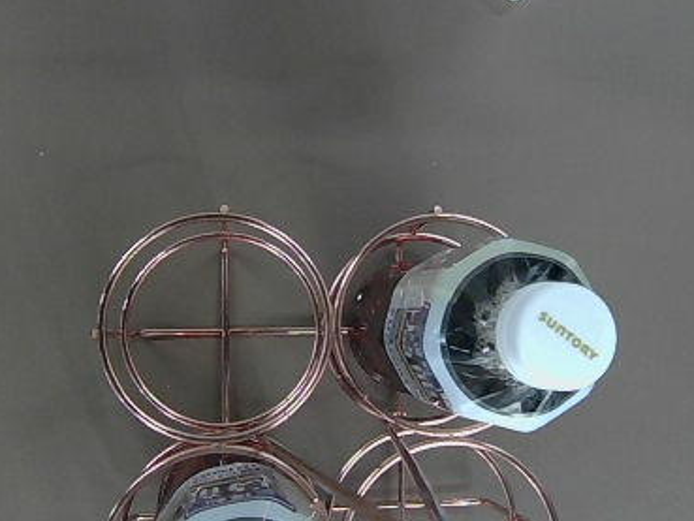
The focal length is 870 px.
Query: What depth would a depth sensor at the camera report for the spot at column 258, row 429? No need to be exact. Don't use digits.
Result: Forty-three centimetres
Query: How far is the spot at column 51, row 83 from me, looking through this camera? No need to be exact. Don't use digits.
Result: Forty-four centimetres
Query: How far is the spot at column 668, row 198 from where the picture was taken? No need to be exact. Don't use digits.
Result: Forty-seven centimetres
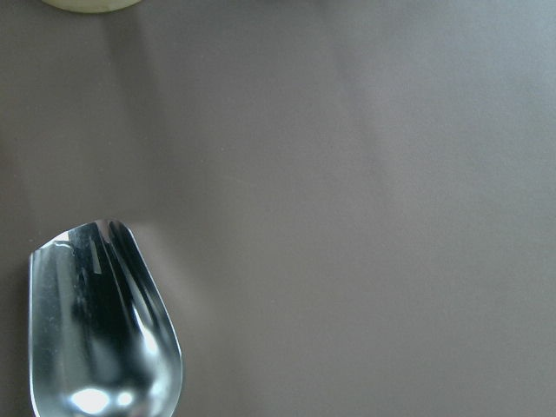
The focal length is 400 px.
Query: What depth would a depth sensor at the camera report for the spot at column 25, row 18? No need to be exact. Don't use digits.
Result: Twenty-eight centimetres
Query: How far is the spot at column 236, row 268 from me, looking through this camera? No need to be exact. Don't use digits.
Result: Twenty-eight centimetres
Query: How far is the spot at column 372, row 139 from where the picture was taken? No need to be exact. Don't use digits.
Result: Twenty-eight centimetres
